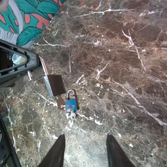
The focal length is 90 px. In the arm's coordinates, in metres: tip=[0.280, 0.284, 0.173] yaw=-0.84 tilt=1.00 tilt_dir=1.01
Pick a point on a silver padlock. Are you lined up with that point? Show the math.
Silver padlock: pixel (55, 85)
Going straight down, the gripper lands at: (109, 138)
Offset right in the image ≈ -0.034 m
Offset up in the image ≈ 0.058 m
Image right, in the arm's axes = (cos(yaw), sin(yaw)) = (cos(-0.84), sin(-0.84)) = (0.667, -0.745)
Image up, in the arm's axes = (-sin(yaw), cos(yaw)) = (0.745, 0.667)
Move = offset right * image right + offset up * image up = -0.034 * (0.667, -0.745) + 0.058 * (0.745, 0.667) = (0.021, 0.064) m
Target = tip + move = (0.280, 0.284) + (0.021, 0.064) = (0.301, 0.348) m
Length of the move = sqrt(0.021^2 + 0.064^2) = 0.067 m
Lined up (within 0.02 m)? 0.067 >= 0.02, so no
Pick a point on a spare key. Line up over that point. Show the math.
Spare key: pixel (72, 115)
Going straight down, the gripper lands at: (109, 138)
Offset right in the image ≈ -0.099 m
Offset up in the image ≈ 0.057 m
Image right, in the arm's axes = (cos(yaw), sin(yaw)) = (cos(-0.84), sin(-0.84)) = (0.667, -0.745)
Image up, in the arm's axes = (-sin(yaw), cos(yaw)) = (0.745, 0.667)
Move = offset right * image right + offset up * image up = -0.099 * (0.667, -0.745) + 0.057 * (0.745, 0.667) = (-0.024, 0.112) m
Target = tip + move = (0.280, 0.284) + (-0.024, 0.112) = (0.256, 0.396) m
Length of the move = sqrt((-0.024)^2 + 0.112^2) = 0.115 m
Already lined up (within 0.02 m)? 0.115 >= 0.02, so no
